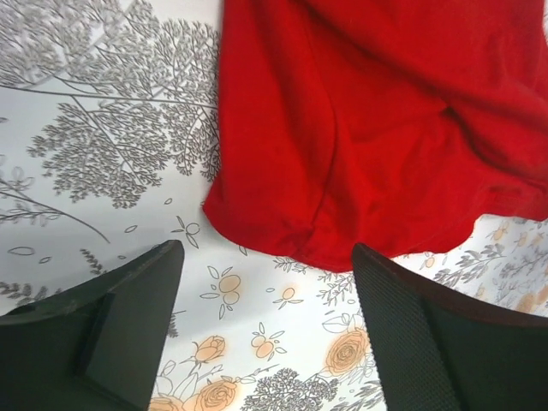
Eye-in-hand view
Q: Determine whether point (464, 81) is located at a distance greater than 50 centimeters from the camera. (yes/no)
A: No.
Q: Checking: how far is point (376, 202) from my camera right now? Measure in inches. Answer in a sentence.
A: Point (376, 202) is at a depth of 8.4 inches.
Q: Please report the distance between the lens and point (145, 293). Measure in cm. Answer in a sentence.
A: The distance from the camera to point (145, 293) is 10.5 centimeters.
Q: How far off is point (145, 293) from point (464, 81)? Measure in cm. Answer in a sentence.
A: The segment joining point (464, 81) and point (145, 293) has a length of 19.4 centimeters.
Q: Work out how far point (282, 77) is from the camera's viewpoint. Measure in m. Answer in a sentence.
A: The range from the camera to point (282, 77) is 0.160 meters.
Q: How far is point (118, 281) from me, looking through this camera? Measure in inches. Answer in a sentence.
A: Along the camera's viewing axis, point (118, 281) is 3.7 inches out.
